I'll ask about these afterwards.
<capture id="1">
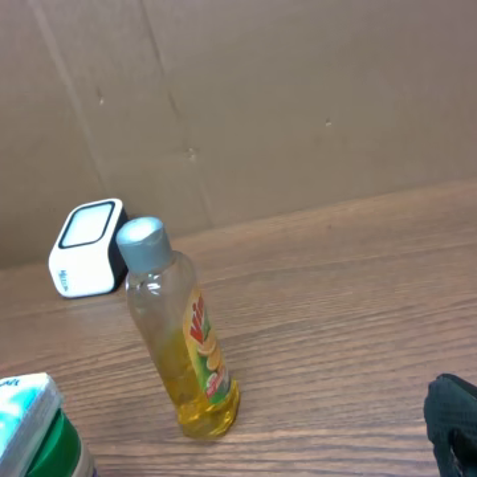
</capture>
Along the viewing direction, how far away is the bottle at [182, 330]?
The depth is 11.0 inches.
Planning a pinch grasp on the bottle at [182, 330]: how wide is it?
It's about 1.8 inches across.
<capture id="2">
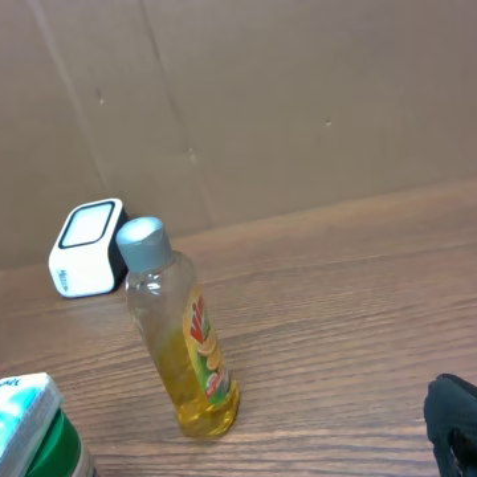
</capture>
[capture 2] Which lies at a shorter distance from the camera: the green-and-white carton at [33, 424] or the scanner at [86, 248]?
It's the green-and-white carton.
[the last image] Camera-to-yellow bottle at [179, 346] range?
Roughly 11.3 inches.
